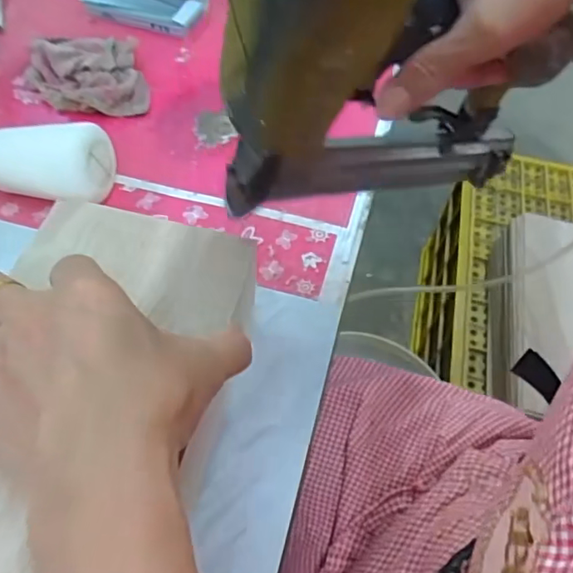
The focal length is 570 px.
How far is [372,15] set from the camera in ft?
0.72

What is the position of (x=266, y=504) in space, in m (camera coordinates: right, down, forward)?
(-0.012, 0.131, 0.341)

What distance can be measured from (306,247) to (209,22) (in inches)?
14.05

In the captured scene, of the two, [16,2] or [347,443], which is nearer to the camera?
[347,443]

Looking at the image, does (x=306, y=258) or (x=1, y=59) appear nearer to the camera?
(x=306, y=258)

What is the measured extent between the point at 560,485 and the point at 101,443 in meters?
0.15

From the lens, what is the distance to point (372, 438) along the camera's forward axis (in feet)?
1.42

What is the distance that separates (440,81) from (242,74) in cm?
9.3

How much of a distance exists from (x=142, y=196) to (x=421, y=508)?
333 millimetres

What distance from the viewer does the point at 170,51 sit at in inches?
24.58

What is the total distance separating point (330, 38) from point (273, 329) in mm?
227

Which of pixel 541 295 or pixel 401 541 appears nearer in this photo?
pixel 401 541

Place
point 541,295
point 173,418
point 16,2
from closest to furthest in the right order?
point 173,418
point 16,2
point 541,295

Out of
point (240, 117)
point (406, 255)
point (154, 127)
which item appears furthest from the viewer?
point (406, 255)

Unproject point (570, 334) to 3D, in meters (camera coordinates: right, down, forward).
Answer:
(0.402, 0.068, 0.805)

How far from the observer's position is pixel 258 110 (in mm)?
247

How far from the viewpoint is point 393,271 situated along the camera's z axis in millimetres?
1339

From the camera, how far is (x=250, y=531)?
33.0 centimetres

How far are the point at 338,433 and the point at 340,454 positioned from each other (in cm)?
1.6

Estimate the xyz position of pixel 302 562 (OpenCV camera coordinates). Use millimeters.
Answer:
(13, 214, 441)

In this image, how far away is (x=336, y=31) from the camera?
0.723 feet

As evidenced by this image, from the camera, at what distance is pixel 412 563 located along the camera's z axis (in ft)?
1.13

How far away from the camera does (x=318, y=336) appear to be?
41.0cm
